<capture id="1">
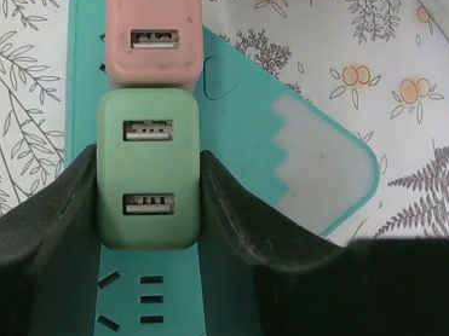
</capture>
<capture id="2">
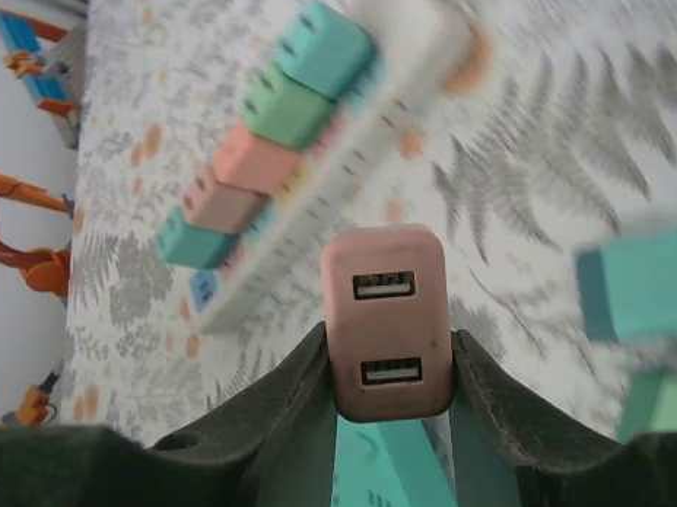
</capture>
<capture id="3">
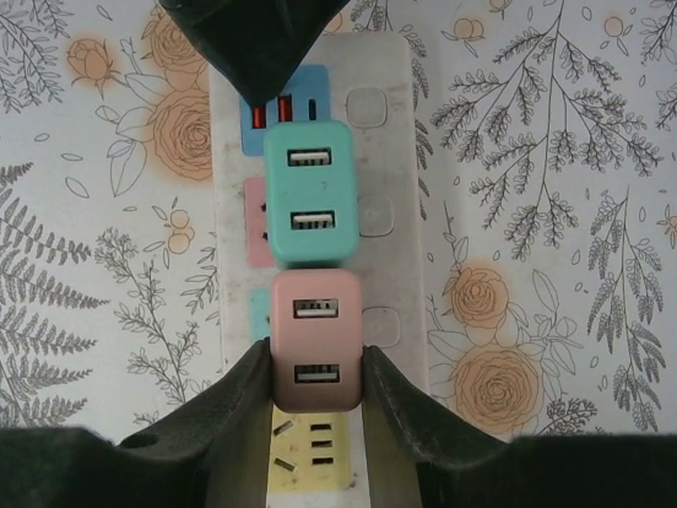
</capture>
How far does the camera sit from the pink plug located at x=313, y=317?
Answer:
13.1cm
